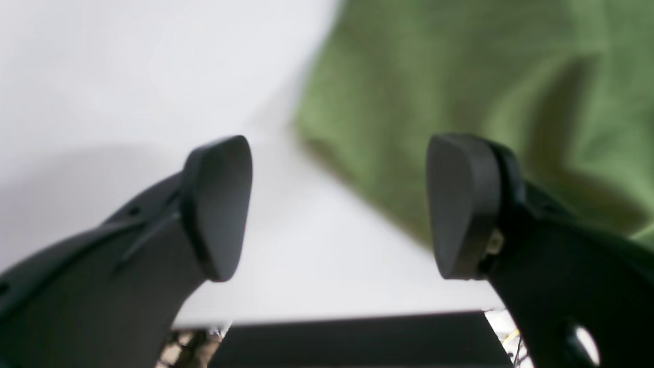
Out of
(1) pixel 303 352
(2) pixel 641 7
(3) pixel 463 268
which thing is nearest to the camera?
(3) pixel 463 268

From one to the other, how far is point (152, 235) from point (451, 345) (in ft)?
1.897

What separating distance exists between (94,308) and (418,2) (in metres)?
0.154

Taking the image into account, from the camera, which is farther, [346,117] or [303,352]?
[303,352]

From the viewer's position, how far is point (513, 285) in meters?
0.079

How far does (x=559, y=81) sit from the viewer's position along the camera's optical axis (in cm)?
15.0

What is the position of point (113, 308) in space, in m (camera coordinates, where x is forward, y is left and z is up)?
(0.067, 0.040, -0.024)

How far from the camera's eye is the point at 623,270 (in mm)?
53

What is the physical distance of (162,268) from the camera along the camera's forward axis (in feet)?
0.256

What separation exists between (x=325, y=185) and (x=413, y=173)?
0.044m

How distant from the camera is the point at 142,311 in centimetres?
7.4

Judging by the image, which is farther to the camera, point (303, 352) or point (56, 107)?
point (303, 352)

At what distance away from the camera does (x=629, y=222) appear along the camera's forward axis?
0.156 m

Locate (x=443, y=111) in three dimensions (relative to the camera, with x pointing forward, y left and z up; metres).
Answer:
(0.157, -0.056, 0.034)

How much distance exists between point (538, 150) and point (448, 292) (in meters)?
0.085

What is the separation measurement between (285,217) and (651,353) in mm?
146

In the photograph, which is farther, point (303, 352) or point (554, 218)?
point (303, 352)

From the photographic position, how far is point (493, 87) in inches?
6.06

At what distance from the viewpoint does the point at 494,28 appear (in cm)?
14.7

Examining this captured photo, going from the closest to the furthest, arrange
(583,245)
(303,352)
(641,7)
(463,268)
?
(583,245)
(463,268)
(641,7)
(303,352)

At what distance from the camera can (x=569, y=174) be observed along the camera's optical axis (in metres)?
0.158

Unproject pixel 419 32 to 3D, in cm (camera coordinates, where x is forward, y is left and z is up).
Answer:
(14.9, -4.2, 6.8)
